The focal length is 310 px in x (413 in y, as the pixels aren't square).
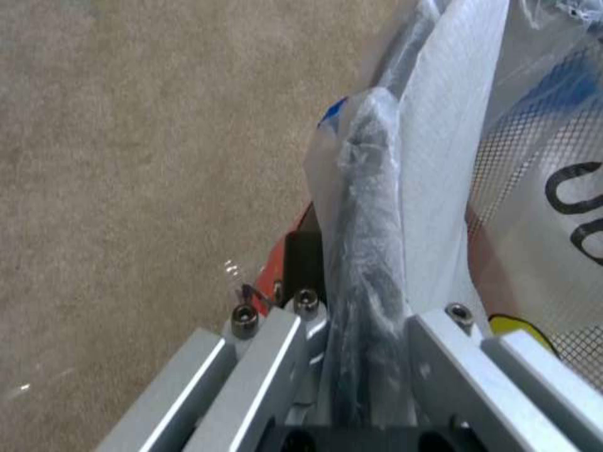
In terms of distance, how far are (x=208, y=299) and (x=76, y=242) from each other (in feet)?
0.543

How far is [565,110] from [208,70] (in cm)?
48.1

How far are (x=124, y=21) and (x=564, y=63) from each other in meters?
0.585

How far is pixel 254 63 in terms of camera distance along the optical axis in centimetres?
54.1

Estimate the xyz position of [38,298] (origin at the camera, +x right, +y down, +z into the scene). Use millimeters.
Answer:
(-291, 61, 336)

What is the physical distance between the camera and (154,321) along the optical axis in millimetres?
357

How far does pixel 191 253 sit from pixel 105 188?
0.429ft

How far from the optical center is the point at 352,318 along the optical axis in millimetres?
90

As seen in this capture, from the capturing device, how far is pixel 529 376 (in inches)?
2.69

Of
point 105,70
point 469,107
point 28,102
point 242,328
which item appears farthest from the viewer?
point 105,70

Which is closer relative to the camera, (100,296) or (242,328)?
(242,328)

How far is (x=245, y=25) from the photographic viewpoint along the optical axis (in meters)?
0.570

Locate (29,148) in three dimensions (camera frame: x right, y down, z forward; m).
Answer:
(-0.350, -0.074, 0.391)

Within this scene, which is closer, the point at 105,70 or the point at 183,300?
the point at 183,300

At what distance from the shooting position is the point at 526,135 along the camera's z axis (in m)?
0.172

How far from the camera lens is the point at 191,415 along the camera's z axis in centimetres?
7.0

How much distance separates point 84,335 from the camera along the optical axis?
33.4cm

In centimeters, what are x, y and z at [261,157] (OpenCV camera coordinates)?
(-6.1, -7.9, 47.4)

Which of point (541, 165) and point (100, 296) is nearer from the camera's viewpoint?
point (541, 165)

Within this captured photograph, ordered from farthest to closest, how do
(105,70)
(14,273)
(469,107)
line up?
(105,70) > (14,273) > (469,107)

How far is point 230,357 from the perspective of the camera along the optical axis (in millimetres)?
84

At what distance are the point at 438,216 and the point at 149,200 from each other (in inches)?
14.97

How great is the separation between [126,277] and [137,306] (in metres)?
0.032
